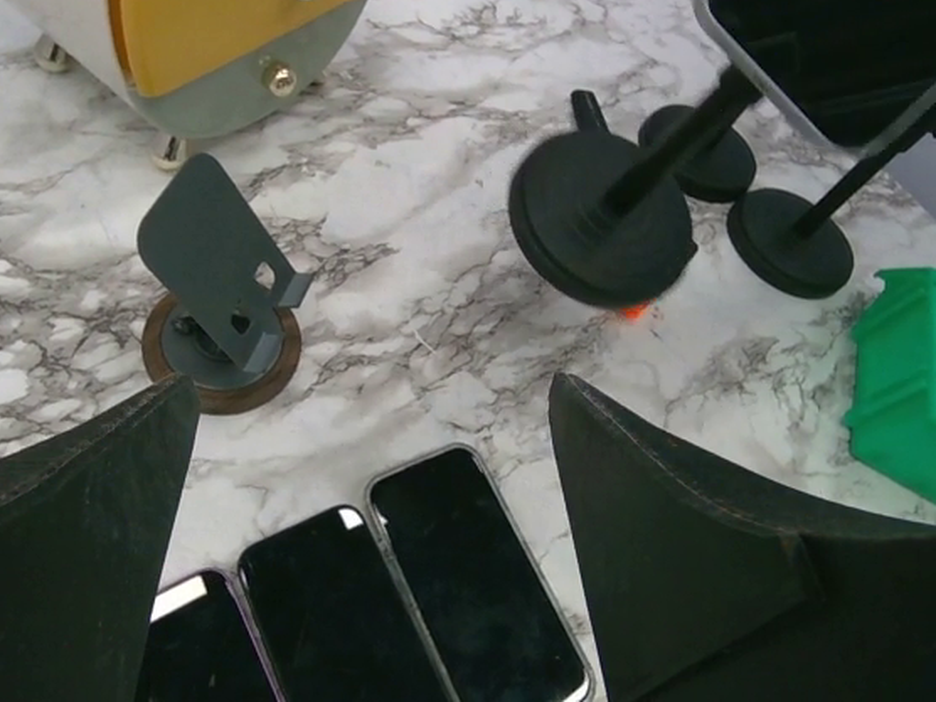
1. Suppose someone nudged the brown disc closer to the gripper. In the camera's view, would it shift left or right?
right
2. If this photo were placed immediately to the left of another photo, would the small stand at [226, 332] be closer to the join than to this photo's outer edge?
no
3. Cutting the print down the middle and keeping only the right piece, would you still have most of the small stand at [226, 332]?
no
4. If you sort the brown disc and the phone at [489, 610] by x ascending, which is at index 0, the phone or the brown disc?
the brown disc
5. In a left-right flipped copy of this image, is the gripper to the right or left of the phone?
right
